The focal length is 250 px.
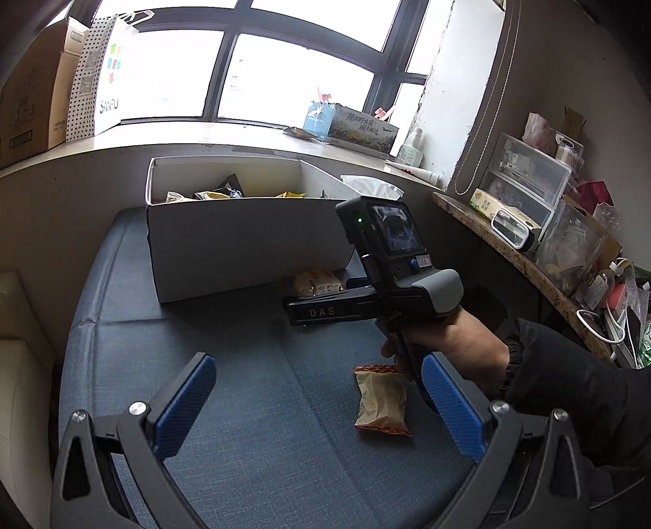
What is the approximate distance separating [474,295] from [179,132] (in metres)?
1.477

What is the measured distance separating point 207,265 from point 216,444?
182 millimetres

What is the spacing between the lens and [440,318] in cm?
17.8

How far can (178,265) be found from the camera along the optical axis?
0.757ft

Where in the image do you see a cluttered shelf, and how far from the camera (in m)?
(529,227), 0.519 m

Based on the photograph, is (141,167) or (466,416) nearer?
(466,416)

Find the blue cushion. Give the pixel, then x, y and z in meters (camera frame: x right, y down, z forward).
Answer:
(243, 407), at (-0.067, 0.108, 0.190)

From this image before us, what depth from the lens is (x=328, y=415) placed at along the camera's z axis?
20.5 centimetres

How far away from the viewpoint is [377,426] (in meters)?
0.195

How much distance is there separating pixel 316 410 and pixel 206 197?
0.320 meters

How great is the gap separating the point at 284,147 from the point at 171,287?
0.412 meters

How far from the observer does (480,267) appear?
1137mm

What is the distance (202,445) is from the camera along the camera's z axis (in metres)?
0.150

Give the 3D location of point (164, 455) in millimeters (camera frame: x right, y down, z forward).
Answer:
(-50, 56, 54)

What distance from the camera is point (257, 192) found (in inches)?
17.30

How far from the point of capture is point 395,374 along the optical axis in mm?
245

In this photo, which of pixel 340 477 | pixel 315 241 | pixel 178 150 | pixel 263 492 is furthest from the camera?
pixel 178 150

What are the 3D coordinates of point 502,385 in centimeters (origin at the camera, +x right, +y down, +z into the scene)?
(15.4, 8.8, 15.7)

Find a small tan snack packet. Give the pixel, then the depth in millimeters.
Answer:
(380, 400), 210 millimeters

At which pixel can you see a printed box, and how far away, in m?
[349,126], 0.771 m

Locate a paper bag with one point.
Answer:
[101, 81]

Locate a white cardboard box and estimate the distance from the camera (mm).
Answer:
[243,240], 261 mm

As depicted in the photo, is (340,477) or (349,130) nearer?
(340,477)
